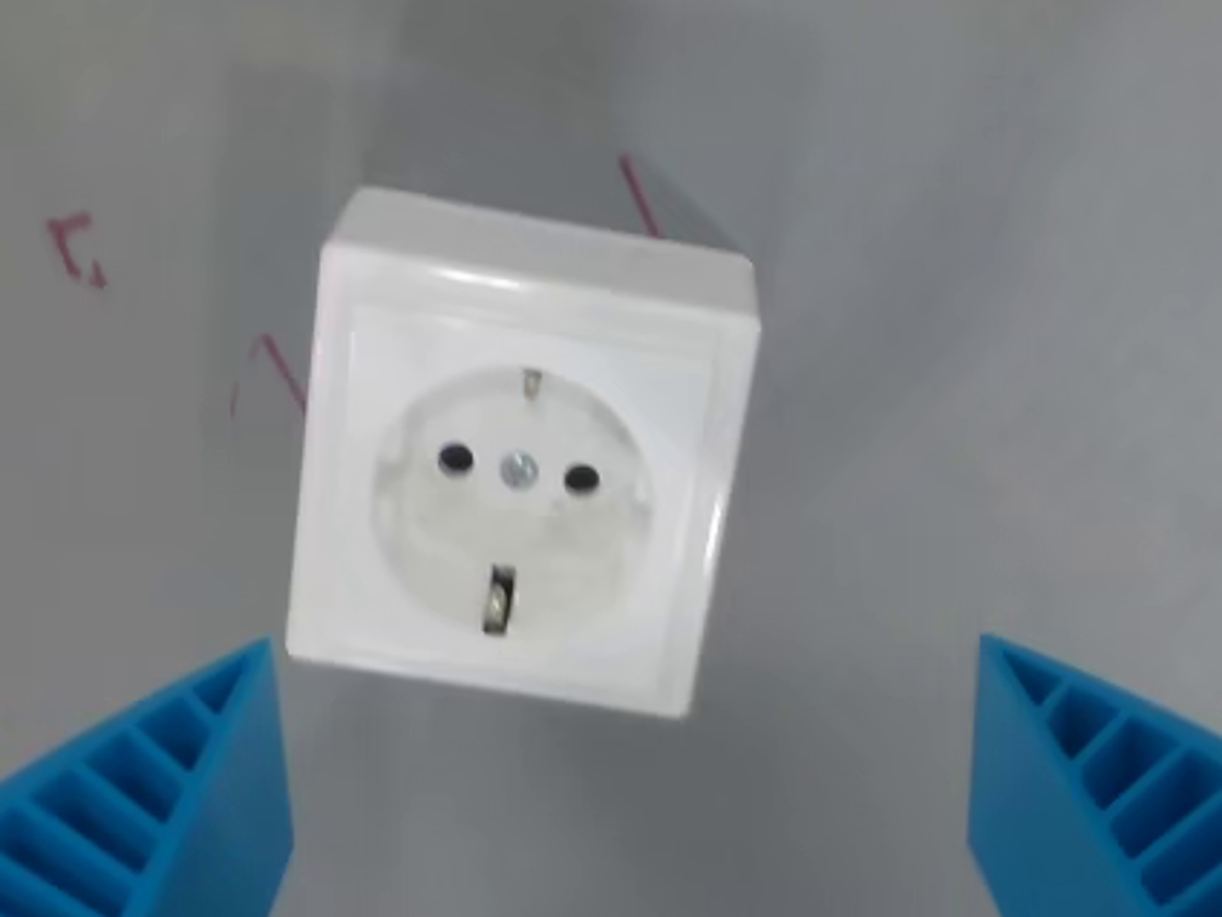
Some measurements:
Operator: what depth is the white socket at
Use inches. Round it. Format: JSON
Robot: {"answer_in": 10}
Operator: how wide the white socket is? Use inches. Round it. Format: JSON
Robot: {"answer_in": 2}
